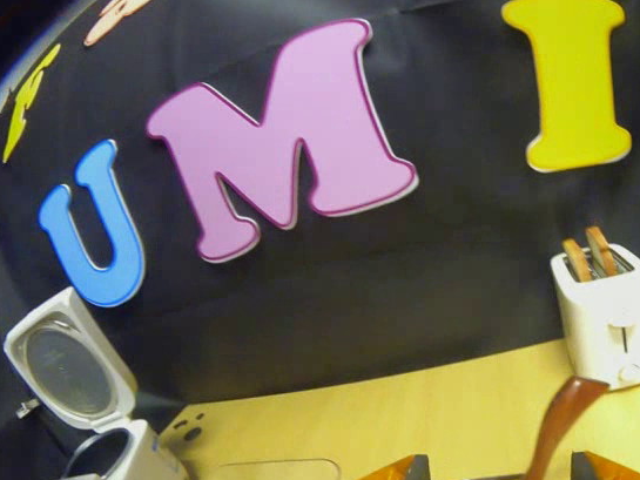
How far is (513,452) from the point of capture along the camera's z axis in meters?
0.321

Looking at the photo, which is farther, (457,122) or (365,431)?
(365,431)

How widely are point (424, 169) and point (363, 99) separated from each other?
138mm

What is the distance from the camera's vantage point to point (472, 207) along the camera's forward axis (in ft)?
1.606

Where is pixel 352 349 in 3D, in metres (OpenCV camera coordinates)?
(0.051, 0.215, 0.640)

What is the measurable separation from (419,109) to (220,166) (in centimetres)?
29.3

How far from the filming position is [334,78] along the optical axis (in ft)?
1.539

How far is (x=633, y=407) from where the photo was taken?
0.279 metres

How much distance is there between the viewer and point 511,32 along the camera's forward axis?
1.266 ft

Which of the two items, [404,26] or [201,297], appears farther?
[201,297]

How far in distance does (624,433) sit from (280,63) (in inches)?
26.90

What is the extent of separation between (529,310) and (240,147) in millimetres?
535

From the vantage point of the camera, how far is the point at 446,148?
18.43 inches

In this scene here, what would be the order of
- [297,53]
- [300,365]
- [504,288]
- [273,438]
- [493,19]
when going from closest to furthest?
[493,19] < [297,53] < [504,288] < [273,438] < [300,365]

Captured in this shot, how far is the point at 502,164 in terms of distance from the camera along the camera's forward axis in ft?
1.498

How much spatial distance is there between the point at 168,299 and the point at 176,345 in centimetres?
13.1

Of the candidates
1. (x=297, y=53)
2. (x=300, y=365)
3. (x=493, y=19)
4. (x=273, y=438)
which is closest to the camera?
(x=493, y=19)

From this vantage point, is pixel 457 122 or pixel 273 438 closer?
pixel 457 122

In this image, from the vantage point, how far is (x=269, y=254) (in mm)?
587

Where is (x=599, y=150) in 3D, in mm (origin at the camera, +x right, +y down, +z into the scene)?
(366, -162, 407)

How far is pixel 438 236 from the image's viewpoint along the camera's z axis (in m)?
0.519

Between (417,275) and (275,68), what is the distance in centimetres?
40.9

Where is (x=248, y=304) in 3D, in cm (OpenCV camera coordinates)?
(-12.9, 11.7, 64.0)
